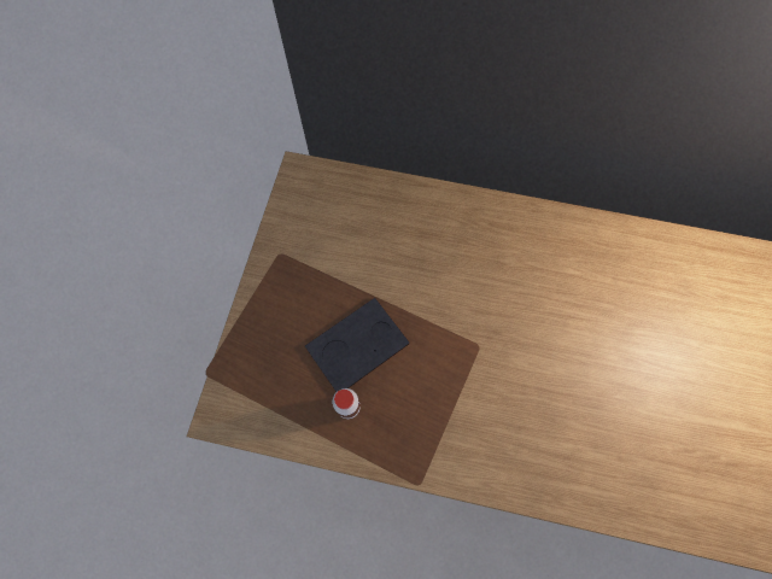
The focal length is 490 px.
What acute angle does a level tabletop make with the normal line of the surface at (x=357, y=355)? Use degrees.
89
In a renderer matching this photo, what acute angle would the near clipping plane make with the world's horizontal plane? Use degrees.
21
